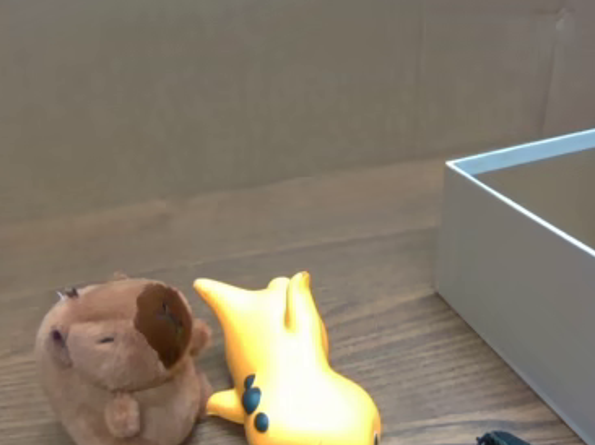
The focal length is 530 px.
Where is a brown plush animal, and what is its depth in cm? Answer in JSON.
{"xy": [122, 336], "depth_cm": 24.6}
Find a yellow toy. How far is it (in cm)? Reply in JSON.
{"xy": [303, 408], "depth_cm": 23.8}
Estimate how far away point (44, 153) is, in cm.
58.2
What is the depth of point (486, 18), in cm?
52.9
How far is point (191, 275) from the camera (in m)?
0.462
